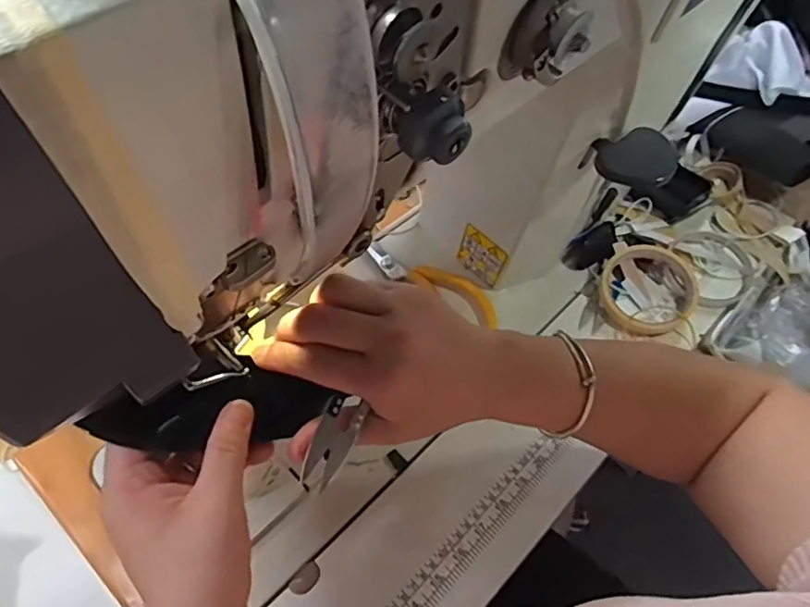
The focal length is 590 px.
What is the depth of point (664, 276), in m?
0.557
